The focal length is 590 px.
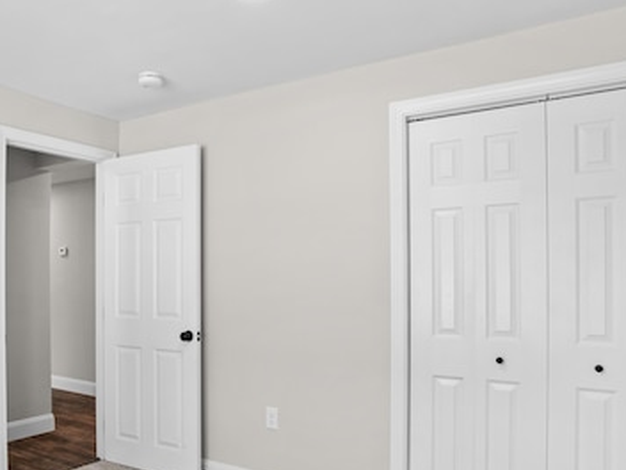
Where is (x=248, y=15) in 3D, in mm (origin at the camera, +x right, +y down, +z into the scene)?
(-280, -900, 2528)

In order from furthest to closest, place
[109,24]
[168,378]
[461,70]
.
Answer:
[168,378] → [461,70] → [109,24]

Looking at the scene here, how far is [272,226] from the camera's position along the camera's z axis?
3.40m

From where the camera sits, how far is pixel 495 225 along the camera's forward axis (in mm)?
2867

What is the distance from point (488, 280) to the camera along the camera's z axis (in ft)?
9.41

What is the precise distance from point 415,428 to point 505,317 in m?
0.69

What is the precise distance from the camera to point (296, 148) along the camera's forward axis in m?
3.35

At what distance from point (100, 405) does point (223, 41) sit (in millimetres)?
2490

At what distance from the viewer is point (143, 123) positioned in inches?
155

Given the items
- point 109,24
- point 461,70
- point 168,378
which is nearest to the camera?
point 109,24

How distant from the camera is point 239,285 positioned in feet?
11.4

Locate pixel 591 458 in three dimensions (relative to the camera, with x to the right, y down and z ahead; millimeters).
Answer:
(1157, 949, 2637)

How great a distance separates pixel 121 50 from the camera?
2.81m

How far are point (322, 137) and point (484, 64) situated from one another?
2.75 ft

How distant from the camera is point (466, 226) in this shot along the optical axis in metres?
2.92

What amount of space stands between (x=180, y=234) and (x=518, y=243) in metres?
1.87

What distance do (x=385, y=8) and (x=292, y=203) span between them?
3.77 ft

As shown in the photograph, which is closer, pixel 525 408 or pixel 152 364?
pixel 525 408

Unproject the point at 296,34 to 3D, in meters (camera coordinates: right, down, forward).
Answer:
(-0.09, -0.88, 2.75)

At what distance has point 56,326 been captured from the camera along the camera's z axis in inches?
245

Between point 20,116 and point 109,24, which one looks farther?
point 20,116

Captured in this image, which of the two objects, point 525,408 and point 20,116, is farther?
point 20,116

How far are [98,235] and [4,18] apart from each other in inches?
68.6
